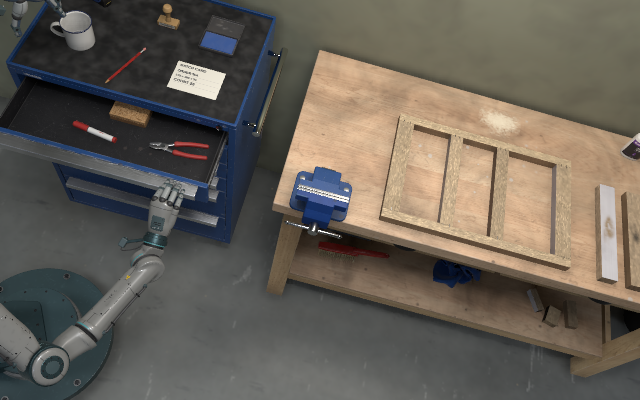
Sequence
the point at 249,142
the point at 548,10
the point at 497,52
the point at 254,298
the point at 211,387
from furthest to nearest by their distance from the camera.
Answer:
the point at 254,298 → the point at 211,387 → the point at 249,142 → the point at 497,52 → the point at 548,10

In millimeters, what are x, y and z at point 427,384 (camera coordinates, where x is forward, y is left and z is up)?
(2390, -442, -759)

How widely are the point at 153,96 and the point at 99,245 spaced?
1008 millimetres

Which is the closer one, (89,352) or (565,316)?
(89,352)

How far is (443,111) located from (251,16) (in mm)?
706

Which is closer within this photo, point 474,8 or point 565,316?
point 474,8

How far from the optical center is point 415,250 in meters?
1.82

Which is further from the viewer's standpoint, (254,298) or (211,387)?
(254,298)

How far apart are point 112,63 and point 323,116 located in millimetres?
654

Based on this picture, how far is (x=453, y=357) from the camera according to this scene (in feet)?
8.08

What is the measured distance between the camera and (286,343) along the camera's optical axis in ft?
7.80

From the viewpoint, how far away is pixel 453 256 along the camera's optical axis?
67.61 inches

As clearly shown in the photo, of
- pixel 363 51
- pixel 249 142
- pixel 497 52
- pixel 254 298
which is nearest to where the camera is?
pixel 497 52

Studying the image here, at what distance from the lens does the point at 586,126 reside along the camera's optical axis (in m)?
2.01

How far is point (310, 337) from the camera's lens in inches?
94.70

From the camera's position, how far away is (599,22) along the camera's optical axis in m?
1.66

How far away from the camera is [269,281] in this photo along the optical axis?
235.3 centimetres

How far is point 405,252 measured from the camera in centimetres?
238.3

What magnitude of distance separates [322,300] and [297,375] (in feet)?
1.09

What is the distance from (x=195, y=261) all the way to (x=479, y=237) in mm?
1278

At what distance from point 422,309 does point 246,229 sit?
84.5 centimetres

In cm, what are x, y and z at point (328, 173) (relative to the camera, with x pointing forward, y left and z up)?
(166.9, -2.4, 7.6)

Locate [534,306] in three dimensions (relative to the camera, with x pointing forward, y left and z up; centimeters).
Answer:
(234.3, -86.5, -43.0)
